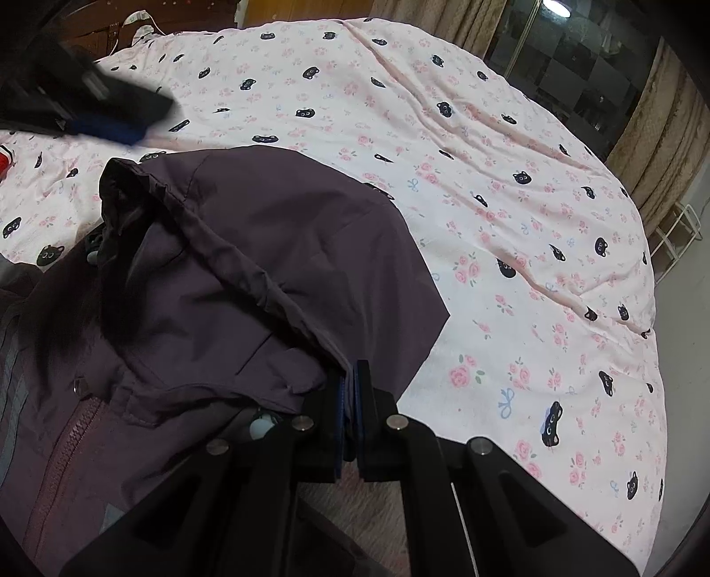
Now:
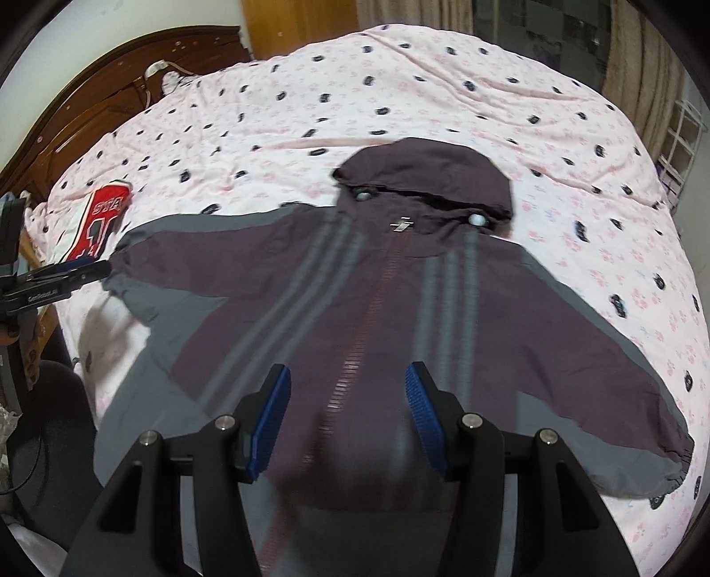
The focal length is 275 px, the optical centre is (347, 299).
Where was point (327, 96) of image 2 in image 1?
[252, 82]
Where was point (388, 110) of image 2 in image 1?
[314, 113]
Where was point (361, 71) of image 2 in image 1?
[309, 59]
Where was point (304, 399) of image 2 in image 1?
out of view
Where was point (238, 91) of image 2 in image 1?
[173, 59]
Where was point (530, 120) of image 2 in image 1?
[517, 177]
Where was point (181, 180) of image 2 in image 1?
[35, 165]
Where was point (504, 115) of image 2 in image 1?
[481, 160]
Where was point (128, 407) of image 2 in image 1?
out of view
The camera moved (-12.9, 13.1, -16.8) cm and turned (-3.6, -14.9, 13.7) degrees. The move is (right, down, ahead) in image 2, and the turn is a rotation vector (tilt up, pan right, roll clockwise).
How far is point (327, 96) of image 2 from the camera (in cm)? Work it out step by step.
Same point in image 1: (252, 82)
Lens distortion: too large to triangulate
Depth by eye ≈ 57.7 cm
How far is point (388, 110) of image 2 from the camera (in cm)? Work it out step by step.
Same point in image 1: (314, 113)
Lens distortion: too large to triangulate
Depth by eye ≈ 53.0 cm
